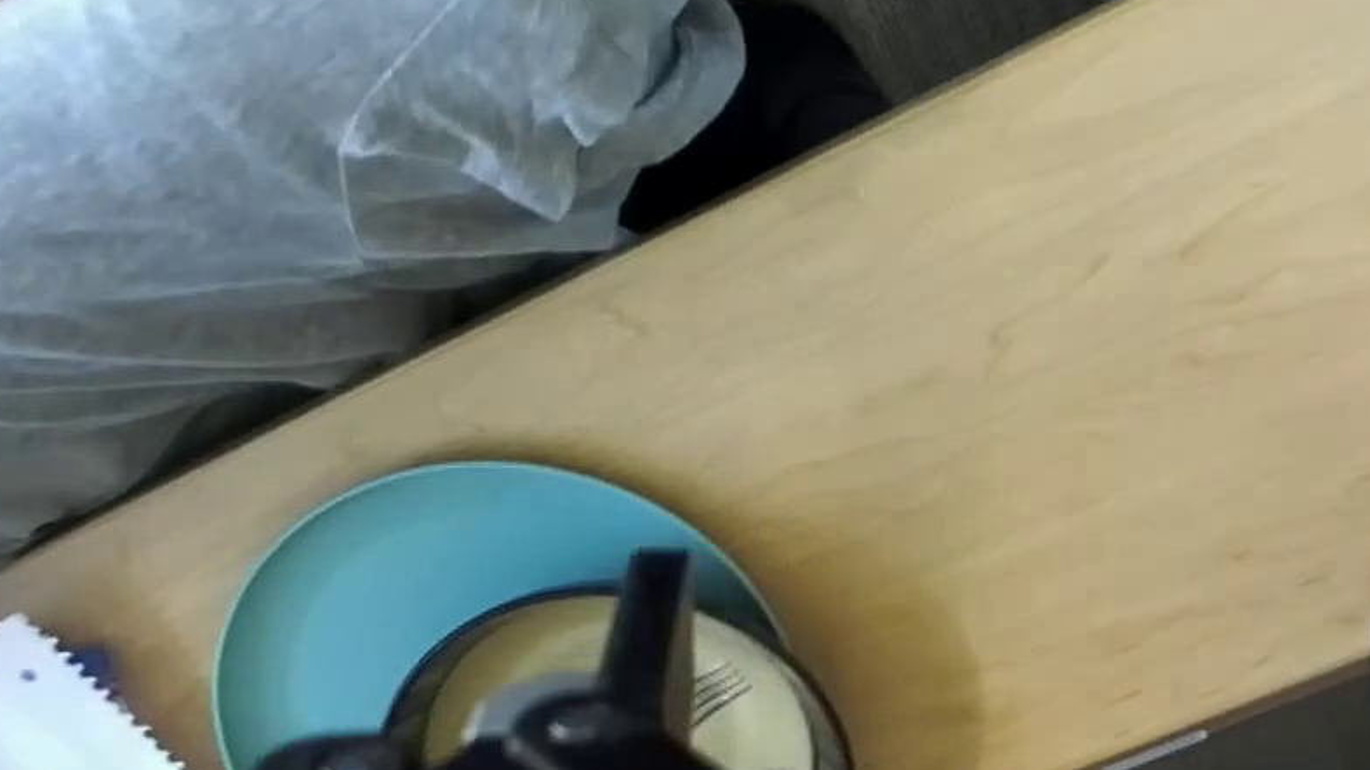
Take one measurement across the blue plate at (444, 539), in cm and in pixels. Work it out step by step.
True size ≈ 21.8 cm
Edges: (217, 654), (697, 533)
Size in the image = √((697 - 217)² + (654 - 533)²) = 495 px
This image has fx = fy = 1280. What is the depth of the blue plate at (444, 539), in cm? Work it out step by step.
Depth = focal length · true size / size in the image = 1280 · 21.8 / 495 = 56.4 cm
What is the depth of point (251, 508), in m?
0.549
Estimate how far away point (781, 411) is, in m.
0.536
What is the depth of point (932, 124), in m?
0.493
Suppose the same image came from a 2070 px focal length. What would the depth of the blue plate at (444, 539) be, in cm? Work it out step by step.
Depth = focal length · true size / size in the image = 2070 · 21.8 / 495 = 91.2 cm
